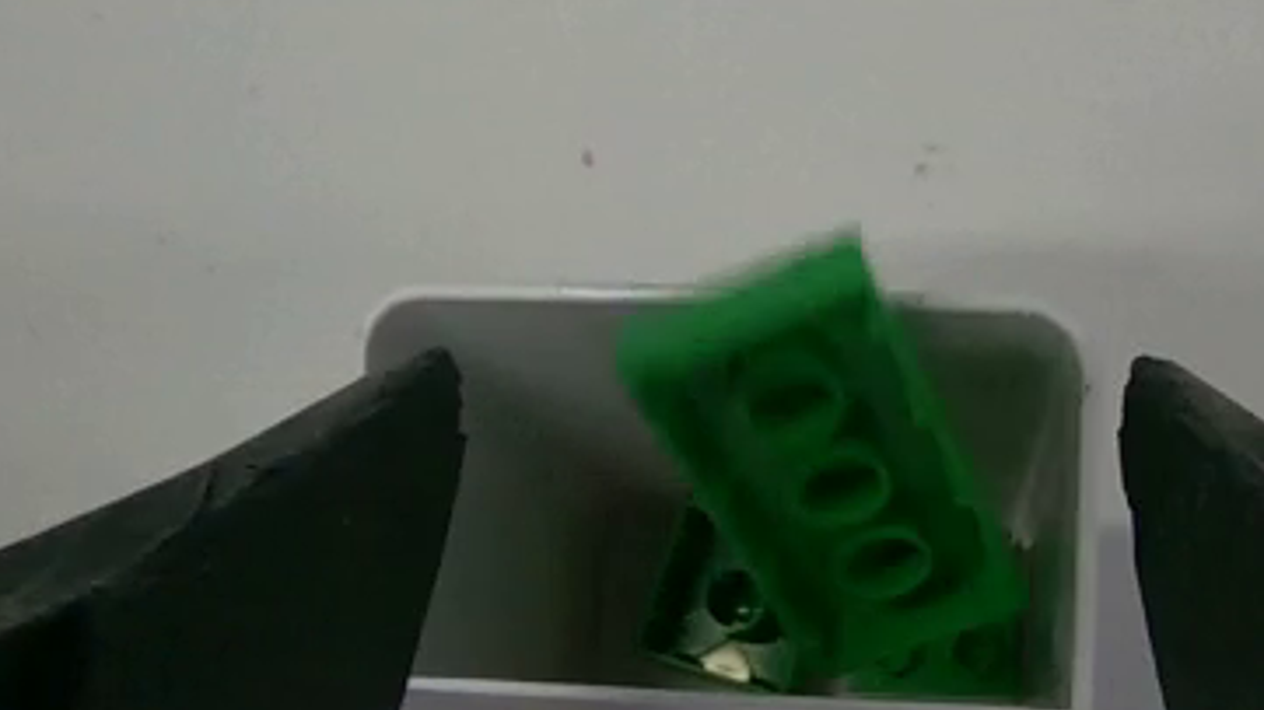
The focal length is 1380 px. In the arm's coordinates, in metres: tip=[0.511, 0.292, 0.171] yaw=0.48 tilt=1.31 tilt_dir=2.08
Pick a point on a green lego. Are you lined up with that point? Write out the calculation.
Green lego: at (716, 631)
Where the gripper would land if it went straight down: (797, 423)
Error right in the image ≈ -0.023 m
Error up in the image ≈ -0.013 m
Image right, in the arm's axes = (cos(yaw), sin(yaw)) = (cos(0.48), sin(0.48)) = (0.887, 0.462)
Image up, in the arm's axes = (-sin(yaw), cos(yaw)) = (-0.462, 0.887)
Move = error right * image right + error up * image up = -0.023 * (0.887, 0.462) + (-0.013) * (-0.462, 0.887) = (-0.014, -0.022) m
New position = tip + move = (0.511, 0.292) + (-0.014, -0.022) = (0.497, 0.270) m
Length of the move = sqrt((-0.014)^2 + (-0.022)^2) = 0.026 m
Lined up (within 0.02 m)? 0.026 >= 0.02, so no
